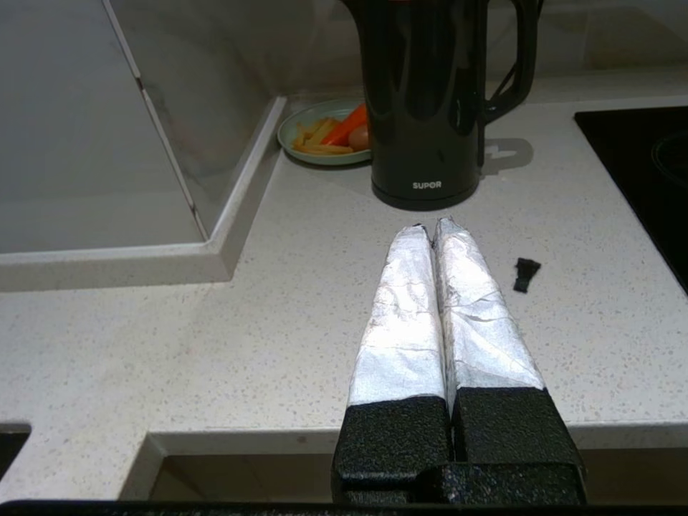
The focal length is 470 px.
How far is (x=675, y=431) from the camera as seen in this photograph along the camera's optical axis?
0.331 meters

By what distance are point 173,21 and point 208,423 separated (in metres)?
0.366

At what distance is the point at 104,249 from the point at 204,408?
23.1cm

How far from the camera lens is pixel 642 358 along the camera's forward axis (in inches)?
14.59

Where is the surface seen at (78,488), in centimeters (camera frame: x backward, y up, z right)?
(-35.5, -16.9, -19.3)

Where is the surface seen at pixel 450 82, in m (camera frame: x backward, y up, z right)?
(-0.480, 0.184, 0.112)

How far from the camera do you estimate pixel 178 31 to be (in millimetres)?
463

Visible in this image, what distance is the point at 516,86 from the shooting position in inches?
20.57

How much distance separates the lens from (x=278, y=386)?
1.328 feet

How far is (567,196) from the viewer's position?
0.555 m

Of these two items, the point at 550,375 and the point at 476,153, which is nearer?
the point at 550,375

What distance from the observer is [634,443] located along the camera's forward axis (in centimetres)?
34.6

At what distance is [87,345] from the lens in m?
0.471

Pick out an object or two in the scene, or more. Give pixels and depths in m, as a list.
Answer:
- white speckled counter (145, 337): 0.470 m
- electric kettle (431, 99): 0.488 m

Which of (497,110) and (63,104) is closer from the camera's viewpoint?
(63,104)

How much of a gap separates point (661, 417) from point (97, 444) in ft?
1.444

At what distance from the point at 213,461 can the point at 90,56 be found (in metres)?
0.341
